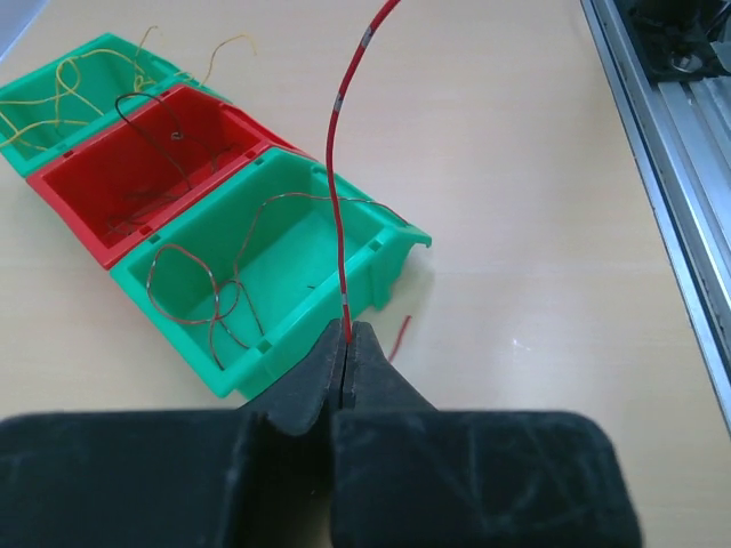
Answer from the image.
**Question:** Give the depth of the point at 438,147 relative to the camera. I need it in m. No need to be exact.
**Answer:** 0.42 metres

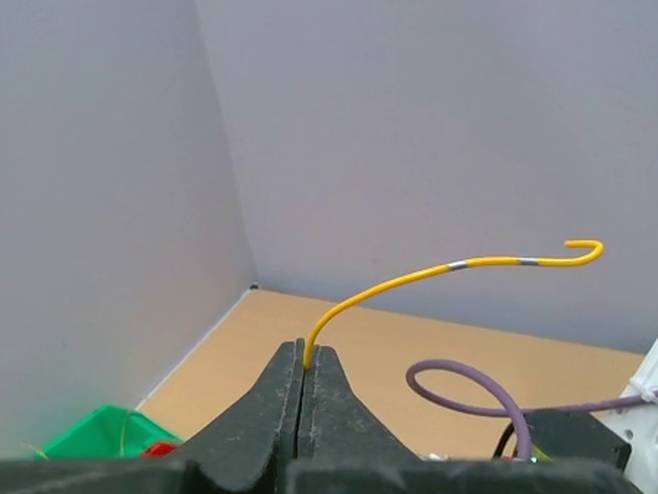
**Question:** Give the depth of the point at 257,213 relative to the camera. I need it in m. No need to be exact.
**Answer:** 1.05 metres

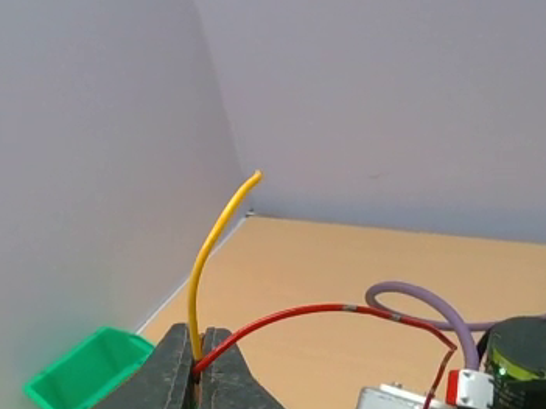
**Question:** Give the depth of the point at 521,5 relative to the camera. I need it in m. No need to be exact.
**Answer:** 0.77 metres

